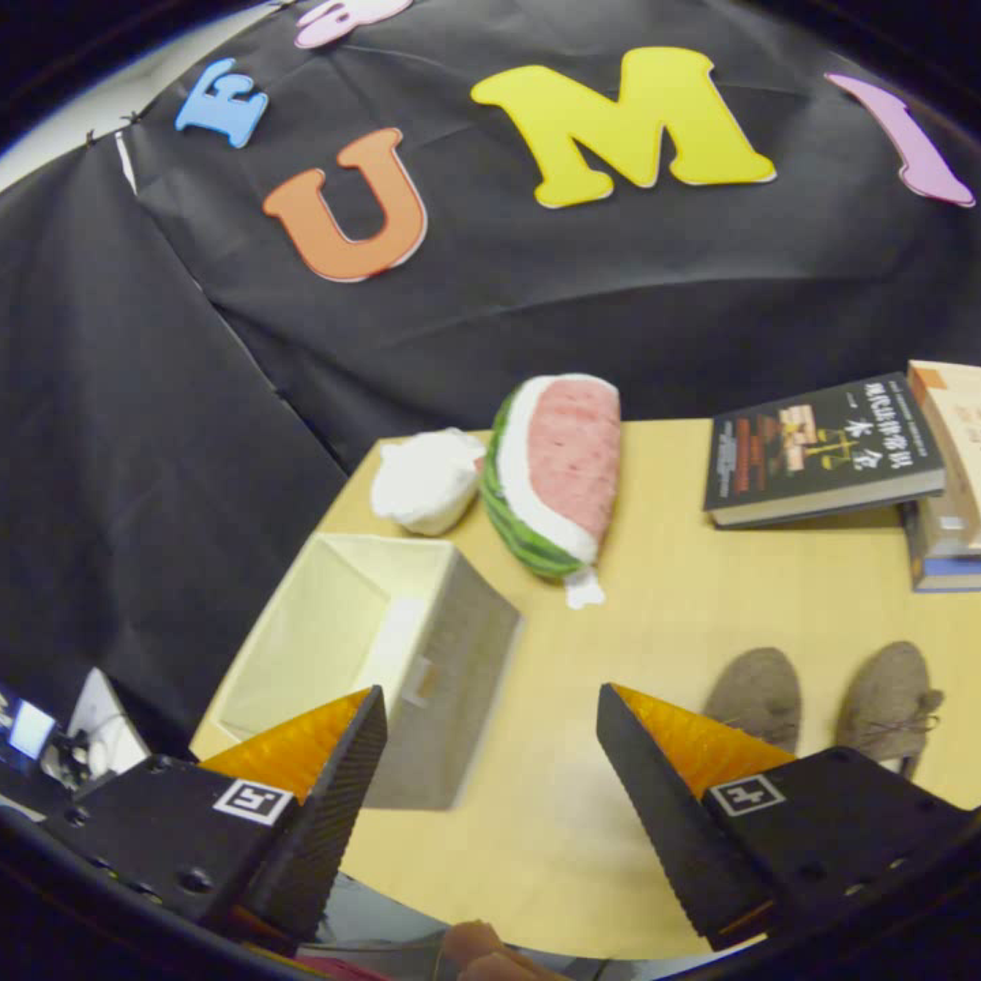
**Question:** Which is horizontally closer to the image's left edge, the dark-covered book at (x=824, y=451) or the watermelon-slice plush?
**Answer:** the watermelon-slice plush

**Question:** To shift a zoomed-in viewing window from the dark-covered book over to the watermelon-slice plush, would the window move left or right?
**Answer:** left

